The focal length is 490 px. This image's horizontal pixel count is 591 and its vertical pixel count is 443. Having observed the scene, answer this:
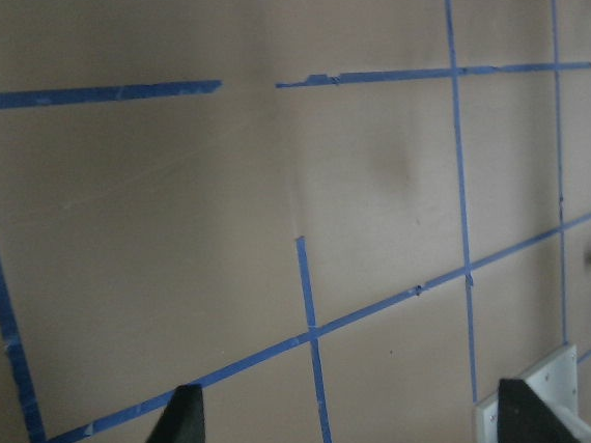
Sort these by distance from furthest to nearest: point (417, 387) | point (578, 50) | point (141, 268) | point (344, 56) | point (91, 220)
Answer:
point (578, 50)
point (417, 387)
point (344, 56)
point (141, 268)
point (91, 220)

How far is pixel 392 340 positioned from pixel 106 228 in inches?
12.85

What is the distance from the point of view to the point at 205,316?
403 millimetres

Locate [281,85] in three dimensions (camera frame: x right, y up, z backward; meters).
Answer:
(-0.012, 0.118, -0.422)

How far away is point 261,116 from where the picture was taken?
1.359 ft

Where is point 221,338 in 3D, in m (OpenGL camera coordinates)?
(-0.062, -0.099, -0.413)

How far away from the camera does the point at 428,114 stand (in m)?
0.530

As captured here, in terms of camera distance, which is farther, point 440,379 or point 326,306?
point 440,379

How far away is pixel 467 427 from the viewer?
2.065ft

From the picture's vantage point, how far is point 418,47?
1.674 ft

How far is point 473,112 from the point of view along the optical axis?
1.878 feet

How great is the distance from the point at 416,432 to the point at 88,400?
38.1 centimetres

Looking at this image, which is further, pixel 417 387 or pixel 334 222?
pixel 417 387

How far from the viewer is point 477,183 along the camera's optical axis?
0.591 meters

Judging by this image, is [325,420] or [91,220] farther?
[325,420]

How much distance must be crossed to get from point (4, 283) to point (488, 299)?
542 mm

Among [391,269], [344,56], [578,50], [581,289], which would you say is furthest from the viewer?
[581,289]

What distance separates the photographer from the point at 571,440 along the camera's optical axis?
0.105 meters

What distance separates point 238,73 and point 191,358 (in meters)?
0.236

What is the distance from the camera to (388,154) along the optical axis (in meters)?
0.501

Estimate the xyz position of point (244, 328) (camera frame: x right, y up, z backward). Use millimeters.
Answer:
(-44, -93, -424)

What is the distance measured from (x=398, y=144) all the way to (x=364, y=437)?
31.6 centimetres

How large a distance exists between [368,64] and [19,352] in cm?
38.0
